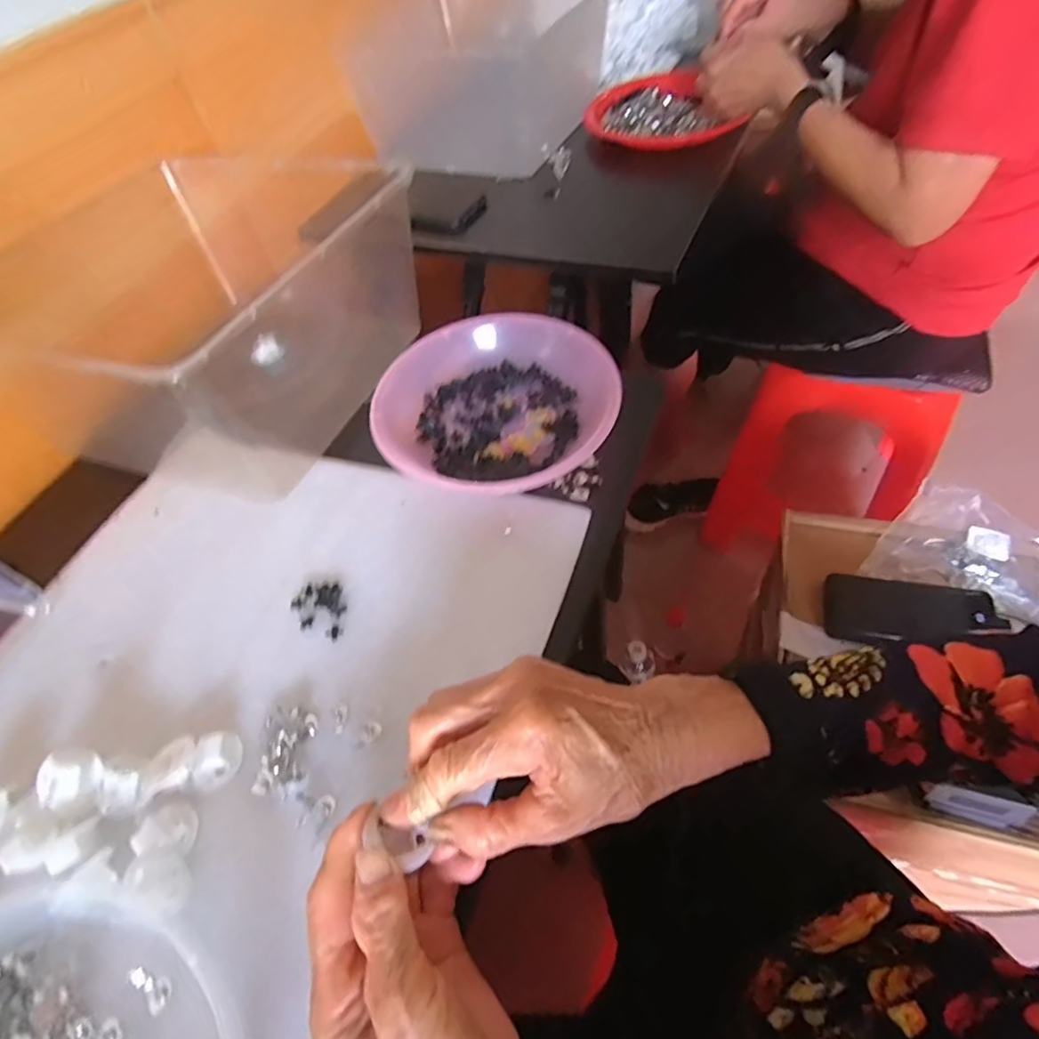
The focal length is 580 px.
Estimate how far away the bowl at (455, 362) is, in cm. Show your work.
Edge pixels: (370, 400), (622, 400)
Physical size: about 20.2 cm
Size in pixels = 622 - 370 = 252 px
Depth = focal length * physical size / size in pixels = 580 * 20.2 / 252 = 46.5 cm
